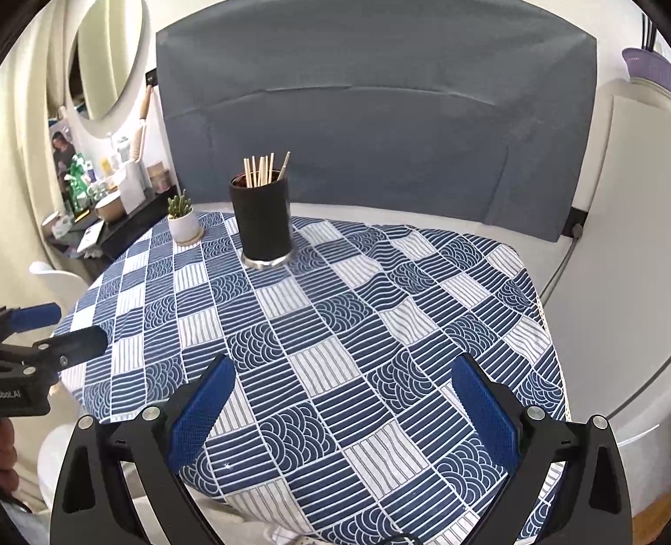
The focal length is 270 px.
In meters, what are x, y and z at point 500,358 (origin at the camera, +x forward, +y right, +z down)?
(0.329, 0.243, 0.125)

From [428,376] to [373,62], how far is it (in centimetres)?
59.6

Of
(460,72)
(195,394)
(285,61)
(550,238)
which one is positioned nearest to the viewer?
(195,394)

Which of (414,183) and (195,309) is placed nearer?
(195,309)

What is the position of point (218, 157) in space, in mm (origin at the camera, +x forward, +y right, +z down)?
(666, -333, -327)

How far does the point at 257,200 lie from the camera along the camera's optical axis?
424 millimetres

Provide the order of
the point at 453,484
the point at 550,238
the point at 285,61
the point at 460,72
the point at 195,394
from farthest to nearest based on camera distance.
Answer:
the point at 550,238, the point at 285,61, the point at 460,72, the point at 453,484, the point at 195,394

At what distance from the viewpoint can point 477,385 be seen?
0.083 metres

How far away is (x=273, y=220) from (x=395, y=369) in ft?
1.028

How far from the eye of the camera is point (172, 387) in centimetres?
30.1

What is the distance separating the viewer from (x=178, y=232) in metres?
0.555

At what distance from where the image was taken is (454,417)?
270mm

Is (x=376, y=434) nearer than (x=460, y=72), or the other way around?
(x=376, y=434)

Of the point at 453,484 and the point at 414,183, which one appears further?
the point at 414,183

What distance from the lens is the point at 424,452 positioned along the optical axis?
24.0 centimetres

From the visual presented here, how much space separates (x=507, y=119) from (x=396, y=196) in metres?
0.337

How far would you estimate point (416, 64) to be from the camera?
42.1cm

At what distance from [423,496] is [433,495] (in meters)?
0.011

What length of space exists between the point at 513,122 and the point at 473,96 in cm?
10.8

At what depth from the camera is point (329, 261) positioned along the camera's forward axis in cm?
51.6

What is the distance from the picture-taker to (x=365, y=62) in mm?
444

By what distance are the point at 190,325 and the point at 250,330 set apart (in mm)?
111

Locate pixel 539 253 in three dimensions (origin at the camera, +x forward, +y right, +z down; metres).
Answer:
(0.600, 0.575, -0.058)
